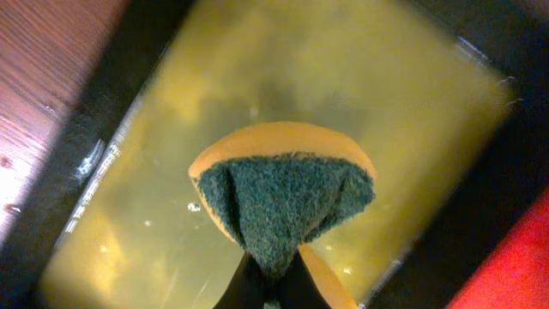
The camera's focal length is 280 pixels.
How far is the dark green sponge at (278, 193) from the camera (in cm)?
7.8
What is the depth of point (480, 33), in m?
0.14
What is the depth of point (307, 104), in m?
0.15
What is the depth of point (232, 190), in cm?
7.8
